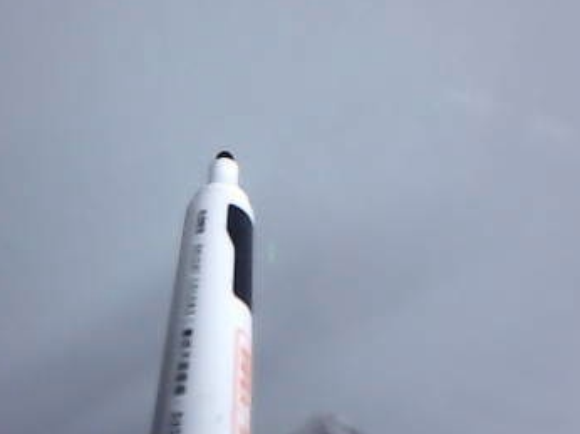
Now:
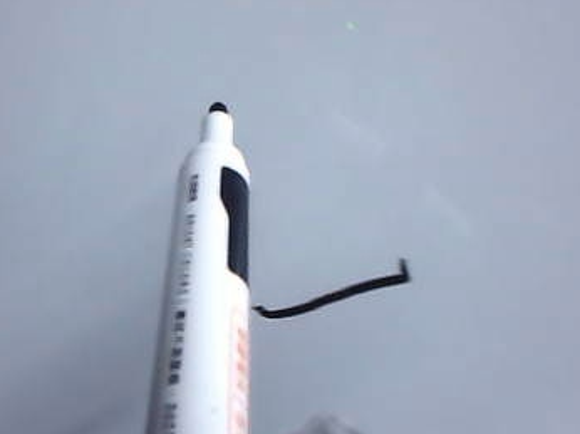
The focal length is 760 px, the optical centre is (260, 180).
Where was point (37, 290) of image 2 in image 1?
[125, 323]
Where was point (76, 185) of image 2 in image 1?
[151, 245]
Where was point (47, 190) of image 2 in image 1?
[129, 248]
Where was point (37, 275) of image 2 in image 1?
[124, 312]
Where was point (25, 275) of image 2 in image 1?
[116, 311]
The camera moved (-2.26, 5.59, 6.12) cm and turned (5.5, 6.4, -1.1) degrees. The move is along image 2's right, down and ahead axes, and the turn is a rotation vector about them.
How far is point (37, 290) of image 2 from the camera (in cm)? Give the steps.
In image 1: (125, 323)
Lens distortion: small
Corrected for the turn = (125, 323) rotated by (-5.5, -6.4, 1.1) degrees = (27, 402)
Shift in y = 402 − 290 = 112 px
Pixels from centre = 402 − 180 = 222 px
Depth = (focal length × move down − pixels from centre × move ahead) ÷ shift = (760 × 5.59 − 222 × 6.12) ÷ 112 = (4248.4 − 1358.64) ÷ 112 = 2889.76 ÷ 112 = 25.8 cm
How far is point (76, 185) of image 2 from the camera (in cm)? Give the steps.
In image 1: (151, 245)
Lens distortion: small
Corrected for the turn = (151, 245) rotated by (-5.5, -6.4, 1.1) degrees = (58, 319)
Shift in y = 319 − 185 = 134 px
Pixels from centre = 319 − 180 = 139 px
Depth = (focal length × move down − pixels from centre × move ahead) ÷ shift = (760 × 5.59 − 139 × 6.12) ÷ 134 = (4248.4 − 850.68) ÷ 134 = 3397.72 ÷ 134 = 25.4 cm
